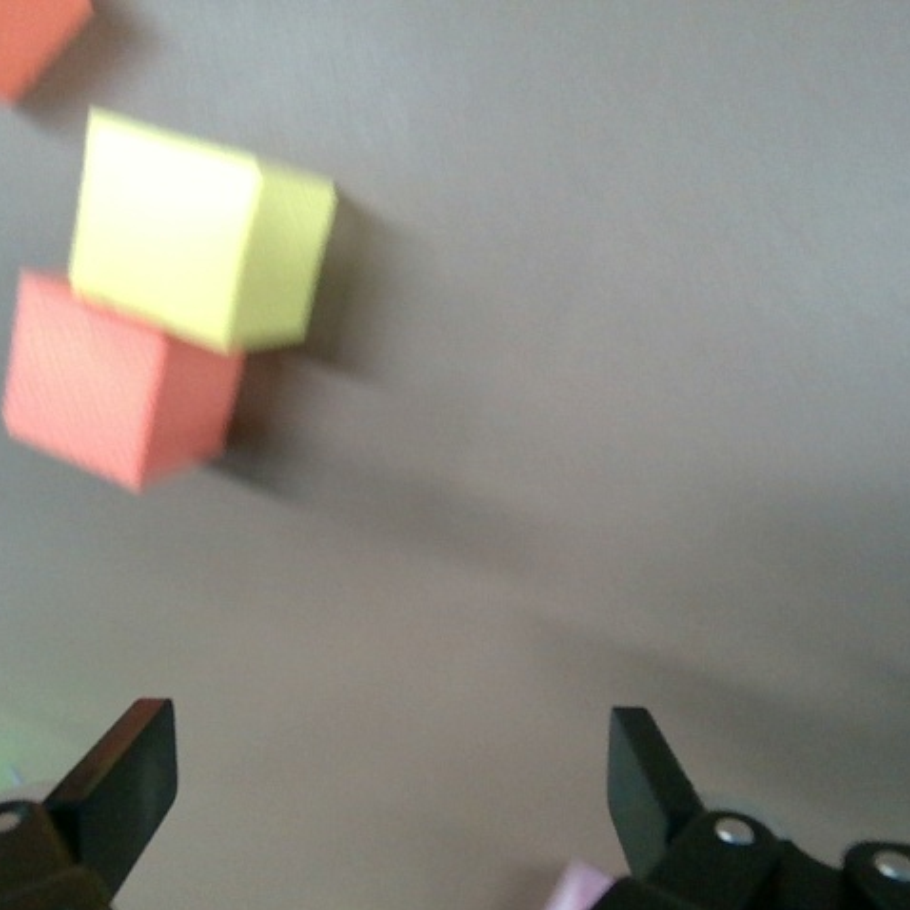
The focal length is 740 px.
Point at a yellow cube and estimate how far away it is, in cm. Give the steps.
Position in the image: (198, 237)
Endpoints: (79, 207), (317, 277)
Size in pixels = √((317 - 79)² + (277 - 207)²) = 248 px
Physical size ≈ 8.5 cm
Distance from the camera = focal length × physical size / size in pixels = 740 × 8.5 / 248 = 25.4 cm
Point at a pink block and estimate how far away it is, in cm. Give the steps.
Position in the image: (118, 398)
Endpoints: (12, 348), (224, 438)
Size in pixels = √((224 - 12)² + (438 - 348)²) = 230 px
Physical size ≈ 8.5 cm
Distance from the camera = focal length × physical size / size in pixels = 740 × 8.5 / 230 = 27.3 cm
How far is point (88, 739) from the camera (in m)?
0.386
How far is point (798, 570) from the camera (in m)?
0.273
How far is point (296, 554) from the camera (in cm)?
32.6
